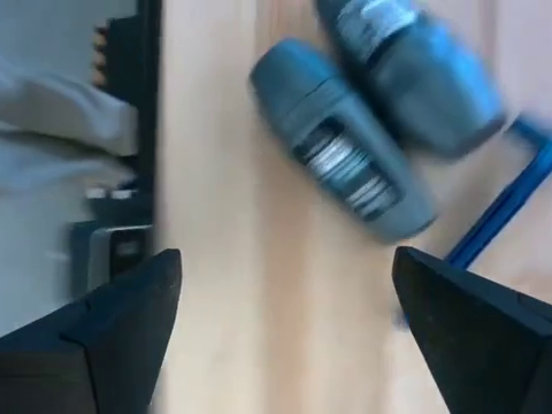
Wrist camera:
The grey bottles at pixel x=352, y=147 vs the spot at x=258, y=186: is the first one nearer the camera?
Yes

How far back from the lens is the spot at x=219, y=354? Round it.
The camera sees the spot at x=219, y=354 at a depth of 23 centimeters.

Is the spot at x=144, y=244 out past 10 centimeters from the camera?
Yes

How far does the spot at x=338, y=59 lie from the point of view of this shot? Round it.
The camera is separated from the spot at x=338, y=59 by 20 centimeters.

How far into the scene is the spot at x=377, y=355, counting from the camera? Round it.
Along the camera's viewing axis, the spot at x=377, y=355 is 20 centimeters out.

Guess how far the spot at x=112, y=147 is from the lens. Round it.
Seen from the camera, the spot at x=112, y=147 lies at a depth of 25 centimeters.

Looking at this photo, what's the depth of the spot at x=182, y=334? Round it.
The camera sees the spot at x=182, y=334 at a depth of 23 centimeters.

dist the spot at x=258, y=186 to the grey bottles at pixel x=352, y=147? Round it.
A straight line from the spot at x=258, y=186 to the grey bottles at pixel x=352, y=147 would be 7 centimeters long.

